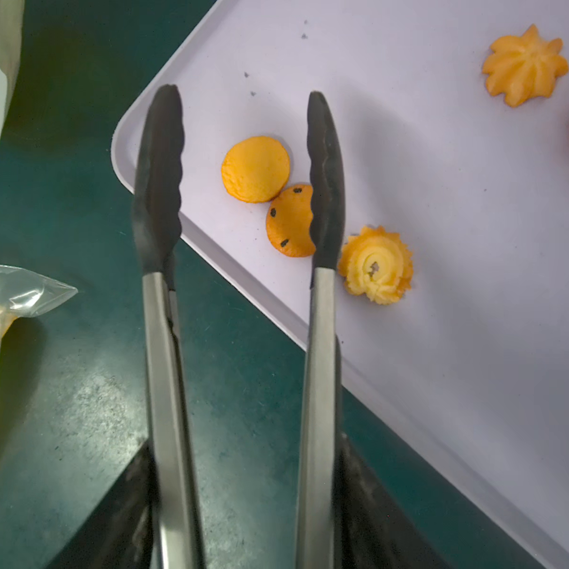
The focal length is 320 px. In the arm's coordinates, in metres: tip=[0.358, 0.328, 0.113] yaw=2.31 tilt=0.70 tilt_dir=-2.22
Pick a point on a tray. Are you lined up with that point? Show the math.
Tray: at (519, 368)
Spot straight below the gripper: (268, 409)
Offset right in the image: about 0.133 m
Offset up in the image: about 0.023 m
Image right, in the arm's axes = (cos(yaw), sin(yaw)) = (cos(2.31), sin(2.31)) = (-0.674, 0.739)
Image up, in the arm's axes = (-sin(yaw), cos(yaw)) = (-0.739, -0.674)
Move = offset right * image right + offset up * image up = 0.133 * (-0.674, 0.739) + 0.023 * (-0.739, -0.674) = (-0.107, 0.083) m
Target = tip + move = (0.358, 0.328) + (-0.107, 0.083) = (0.251, 0.411) m
Distance to move = sqrt((-0.107)^2 + 0.083^2) = 0.135 m
Lined up (within 0.02 m)? 0.135 >= 0.02, so no
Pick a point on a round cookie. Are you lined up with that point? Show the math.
Round cookie: at (257, 160)
Spot straight below the gripper: (268, 409)
Offset right in the image: about -0.005 m
Offset up in the image: about 0.141 m
Image right, in the arm's axes = (cos(yaw), sin(yaw)) = (cos(2.31), sin(2.31)) = (-0.674, 0.739)
Image up, in the arm's axes = (-sin(yaw), cos(yaw)) = (-0.739, -0.674)
Move = offset right * image right + offset up * image up = -0.005 * (-0.674, 0.739) + 0.141 * (-0.739, -0.674) = (-0.101, -0.099) m
Target = tip + move = (0.358, 0.328) + (-0.101, -0.099) = (0.257, 0.229) m
Distance to move = sqrt((-0.101)^2 + (-0.099)^2) = 0.141 m
Lined up (within 0.02 m)? 0.141 >= 0.02, so no
